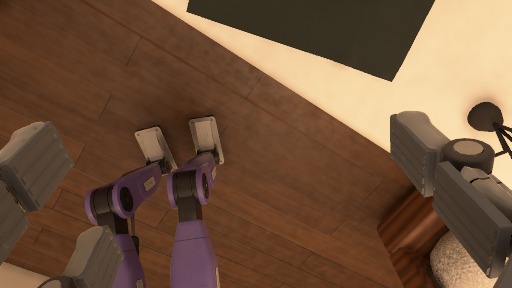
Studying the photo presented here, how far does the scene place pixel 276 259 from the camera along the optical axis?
172.0 cm

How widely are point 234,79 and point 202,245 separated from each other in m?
0.633

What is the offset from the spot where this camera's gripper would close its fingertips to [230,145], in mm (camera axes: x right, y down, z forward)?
(-91, -3, 1247)

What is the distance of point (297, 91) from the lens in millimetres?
523

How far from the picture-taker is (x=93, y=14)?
3.739 feet

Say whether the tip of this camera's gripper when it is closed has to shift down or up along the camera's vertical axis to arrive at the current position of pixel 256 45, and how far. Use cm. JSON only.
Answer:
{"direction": "up", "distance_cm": 14.0}

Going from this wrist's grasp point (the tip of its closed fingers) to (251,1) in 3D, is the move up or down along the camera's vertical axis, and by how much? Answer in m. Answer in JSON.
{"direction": "up", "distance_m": 0.187}

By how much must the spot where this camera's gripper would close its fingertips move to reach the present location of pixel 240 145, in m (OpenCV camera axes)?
(-0.053, -0.003, 1.250)

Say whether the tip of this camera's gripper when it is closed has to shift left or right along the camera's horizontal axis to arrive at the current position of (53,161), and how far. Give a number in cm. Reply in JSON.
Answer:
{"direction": "left", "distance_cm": 6.7}

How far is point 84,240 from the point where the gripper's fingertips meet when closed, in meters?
0.074

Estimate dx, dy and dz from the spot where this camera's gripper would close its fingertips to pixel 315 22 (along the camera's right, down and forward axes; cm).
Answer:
(8.5, -16.7, 31.6)

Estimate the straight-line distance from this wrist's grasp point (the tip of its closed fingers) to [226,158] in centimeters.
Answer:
128.0

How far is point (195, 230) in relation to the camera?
2.815 feet

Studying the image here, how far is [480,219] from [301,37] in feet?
1.361

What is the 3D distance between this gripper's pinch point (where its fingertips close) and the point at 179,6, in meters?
0.359

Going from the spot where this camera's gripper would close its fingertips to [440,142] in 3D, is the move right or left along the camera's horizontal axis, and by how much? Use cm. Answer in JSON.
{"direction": "right", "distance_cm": 7.0}

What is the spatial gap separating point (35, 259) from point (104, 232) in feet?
5.904

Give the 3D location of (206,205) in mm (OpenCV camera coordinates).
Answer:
(-210, 261, 1537)

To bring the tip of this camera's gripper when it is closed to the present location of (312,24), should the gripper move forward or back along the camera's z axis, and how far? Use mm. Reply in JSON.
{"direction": "forward", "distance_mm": 317}

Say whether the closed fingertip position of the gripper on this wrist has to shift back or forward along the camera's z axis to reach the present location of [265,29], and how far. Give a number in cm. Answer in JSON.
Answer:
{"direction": "forward", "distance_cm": 31.6}
